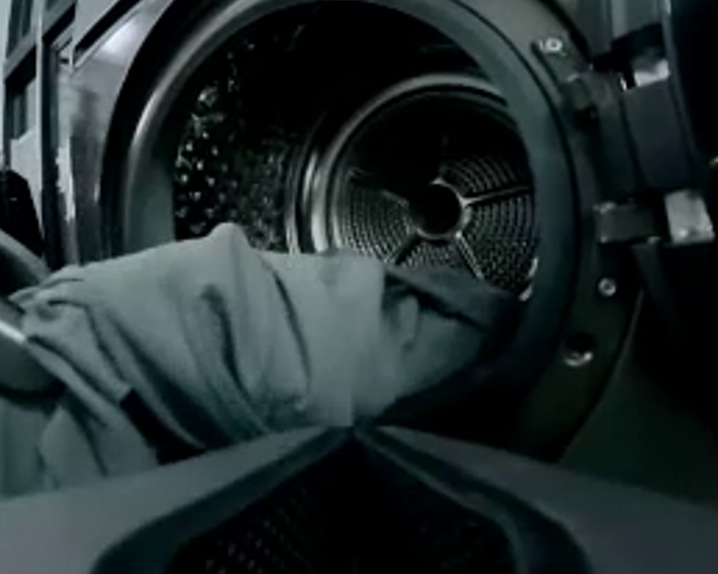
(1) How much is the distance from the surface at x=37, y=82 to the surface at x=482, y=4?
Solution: 396.2 cm
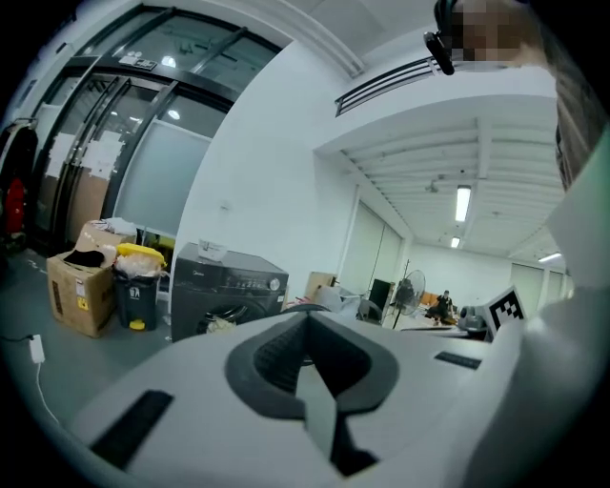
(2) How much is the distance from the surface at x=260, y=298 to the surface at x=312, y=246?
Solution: 138.6 cm
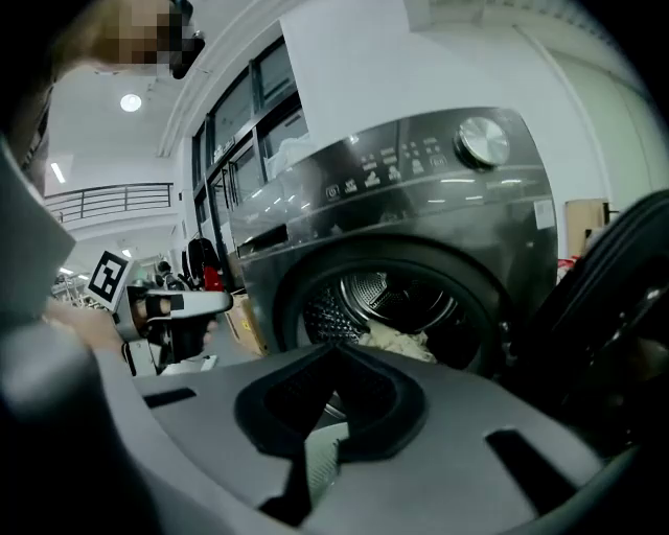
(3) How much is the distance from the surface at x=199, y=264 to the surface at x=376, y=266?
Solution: 327.5 cm
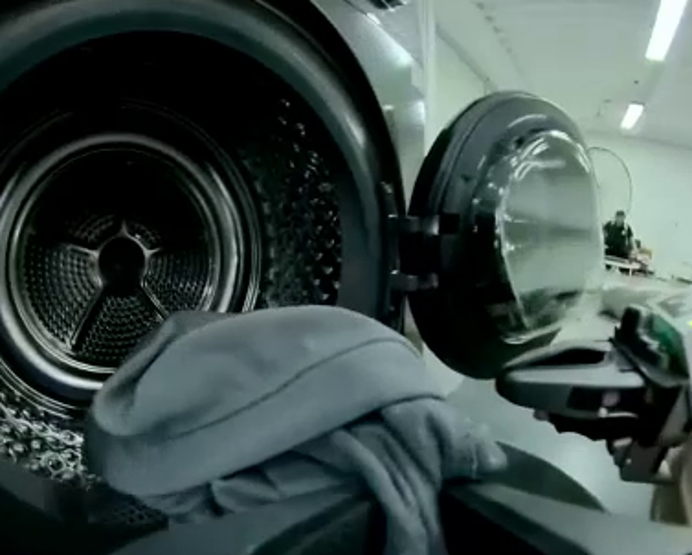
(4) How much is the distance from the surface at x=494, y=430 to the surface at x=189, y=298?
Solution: 77.0 cm
